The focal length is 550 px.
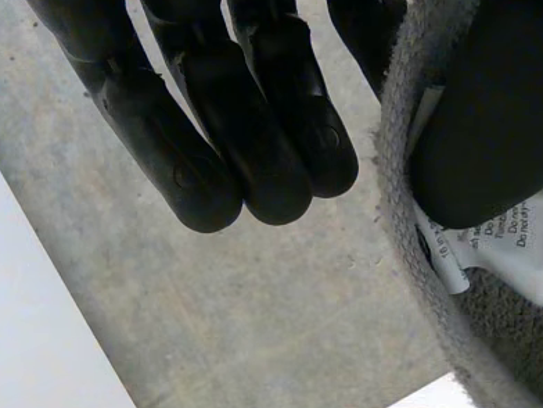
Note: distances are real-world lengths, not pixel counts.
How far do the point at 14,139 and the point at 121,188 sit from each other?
127 mm

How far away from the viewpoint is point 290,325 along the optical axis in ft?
1.993

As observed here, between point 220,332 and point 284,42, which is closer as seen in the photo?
point 284,42

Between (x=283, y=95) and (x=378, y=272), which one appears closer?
(x=283, y=95)

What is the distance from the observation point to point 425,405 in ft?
1.816

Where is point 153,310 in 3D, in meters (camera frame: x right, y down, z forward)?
(-0.131, 0.119, 0.621)

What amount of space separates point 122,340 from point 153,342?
0.034 meters

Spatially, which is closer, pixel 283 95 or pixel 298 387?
pixel 283 95

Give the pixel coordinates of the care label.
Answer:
(525,260)

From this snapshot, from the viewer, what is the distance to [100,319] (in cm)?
62.4

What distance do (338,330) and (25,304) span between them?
0.317 meters

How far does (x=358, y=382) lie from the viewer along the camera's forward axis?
0.601 meters

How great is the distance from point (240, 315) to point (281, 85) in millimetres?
501

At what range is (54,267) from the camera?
62.4cm

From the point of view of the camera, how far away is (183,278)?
0.618 meters

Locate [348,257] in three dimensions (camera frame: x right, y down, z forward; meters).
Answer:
(0.086, 0.060, 0.602)

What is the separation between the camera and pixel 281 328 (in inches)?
23.95

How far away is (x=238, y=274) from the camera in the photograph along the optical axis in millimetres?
613
